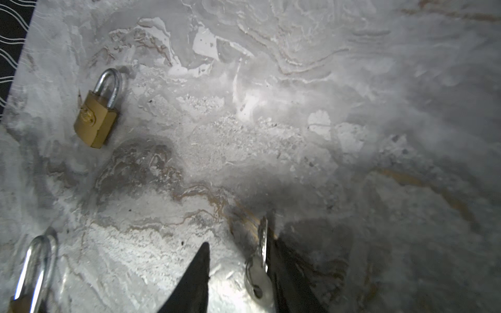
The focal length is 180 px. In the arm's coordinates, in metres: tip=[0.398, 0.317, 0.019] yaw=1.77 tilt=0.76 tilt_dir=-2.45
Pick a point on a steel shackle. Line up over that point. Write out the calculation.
Steel shackle: pixel (110, 72)
Going straight down, the gripper lands at: (247, 244)
Error right in the picture ≈ -0.142 m
Error up in the picture ≈ 0.139 m
Picture right, in the arm's axes = (cos(yaw), sin(yaw)) = (cos(1.77), sin(1.77)) = (-0.198, 0.980)
Picture up, in the arm's axes = (-sin(yaw), cos(yaw)) = (-0.980, -0.198)
Move = error right × picture right + error up × picture up = -0.142 × (-0.198, 0.980) + 0.139 × (-0.980, -0.198) = (-0.108, -0.167) m
Target = tip + move = (0.398, 0.317) + (-0.108, -0.167) = (0.290, 0.150) m
Length of the move = √((-0.108)² + (-0.167)²) = 0.199 m
Lined up already (within 0.02 m)? 0.199 ≥ 0.02, so no
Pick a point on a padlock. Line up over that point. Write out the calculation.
Padlock: pixel (96, 116)
Going straight down, the gripper lands at: (247, 244)
Error right in the picture ≈ -0.150 m
Error up in the picture ≈ 0.095 m
Picture right, in the arm's axes = (cos(yaw), sin(yaw)) = (cos(1.77), sin(1.77)) = (-0.198, 0.980)
Picture up, in the arm's axes = (-sin(yaw), cos(yaw)) = (-0.980, -0.198)
Move = error right × picture right + error up × picture up = -0.150 × (-0.198, 0.980) + 0.095 × (-0.980, -0.198) = (-0.063, -0.166) m
Target = tip + move = (0.398, 0.317) + (-0.063, -0.166) = (0.335, 0.151) m
Length of the move = √((-0.063)² + (-0.166)²) = 0.178 m
Lined up already (within 0.02 m)? 0.178 ≥ 0.02, so no
